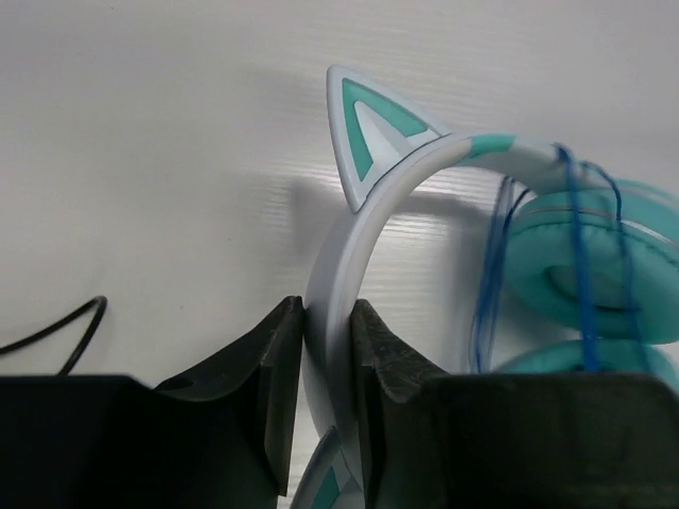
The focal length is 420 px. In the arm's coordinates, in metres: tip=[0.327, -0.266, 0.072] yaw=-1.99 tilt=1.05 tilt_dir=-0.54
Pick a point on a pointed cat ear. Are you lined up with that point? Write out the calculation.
Pointed cat ear: pixel (378, 127)
Going straight down, the gripper lands at: (326, 305)
Gap right in the image ≈ 0.014 m
Gap up in the image ≈ 0.059 m
Image right, in the arm's axes = (cos(yaw), sin(yaw)) = (cos(-1.99), sin(-1.99)) = (-0.407, -0.913)
Image up, in the arm's axes = (-sin(yaw), cos(yaw)) = (0.913, -0.407)
Move = gap right * image right + gap up * image up = 0.014 * (-0.407, -0.913) + 0.059 * (0.913, -0.407) = (0.048, -0.037) m
Goal = tip + move = (0.327, -0.266) + (0.048, -0.037) = (0.375, -0.303) m
Distance to move = sqrt(0.048^2 + (-0.037)^2) = 0.061 m
Lined up (within 0.02 m)? 0.061 >= 0.02, so no
